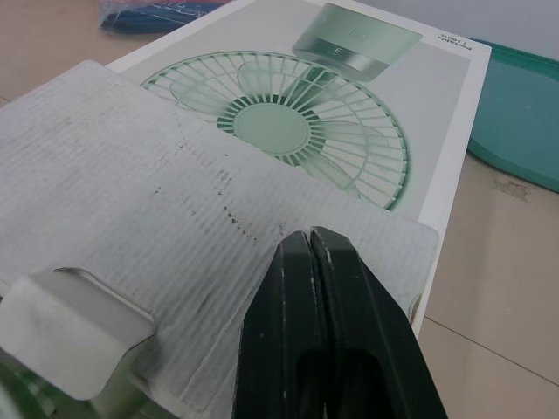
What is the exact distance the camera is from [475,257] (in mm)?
229

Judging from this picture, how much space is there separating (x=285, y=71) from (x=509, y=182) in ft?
0.75

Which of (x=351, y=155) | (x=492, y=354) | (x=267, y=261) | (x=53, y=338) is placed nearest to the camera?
(x=53, y=338)

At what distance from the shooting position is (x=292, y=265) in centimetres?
8.3

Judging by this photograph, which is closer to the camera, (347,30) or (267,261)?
(267,261)

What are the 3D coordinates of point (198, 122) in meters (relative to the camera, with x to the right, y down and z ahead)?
(-0.031, -0.034, 0.133)

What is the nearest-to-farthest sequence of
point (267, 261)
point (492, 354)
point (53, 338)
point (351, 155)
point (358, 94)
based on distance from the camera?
point (53, 338) → point (267, 261) → point (351, 155) → point (358, 94) → point (492, 354)

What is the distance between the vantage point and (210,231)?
0.10 meters

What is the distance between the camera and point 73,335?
0.266 ft

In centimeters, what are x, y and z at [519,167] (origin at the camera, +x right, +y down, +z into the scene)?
(19.6, -3.8, 28.2)

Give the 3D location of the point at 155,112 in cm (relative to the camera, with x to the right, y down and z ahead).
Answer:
(-4.7, -3.9, 13.3)

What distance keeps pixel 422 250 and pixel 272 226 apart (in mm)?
46

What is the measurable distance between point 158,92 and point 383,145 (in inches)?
3.67

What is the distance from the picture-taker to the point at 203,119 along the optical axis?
0.14 metres

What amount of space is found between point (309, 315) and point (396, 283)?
4.1cm

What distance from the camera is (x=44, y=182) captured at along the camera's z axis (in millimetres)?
107

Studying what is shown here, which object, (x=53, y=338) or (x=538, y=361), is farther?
(x=538, y=361)

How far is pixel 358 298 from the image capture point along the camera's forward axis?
0.227ft

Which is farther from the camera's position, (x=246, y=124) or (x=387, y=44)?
(x=387, y=44)

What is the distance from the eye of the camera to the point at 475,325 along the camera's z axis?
0.648ft

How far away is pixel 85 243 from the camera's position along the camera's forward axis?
9.8 centimetres

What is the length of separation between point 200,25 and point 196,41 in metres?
0.02

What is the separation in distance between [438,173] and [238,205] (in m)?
0.08
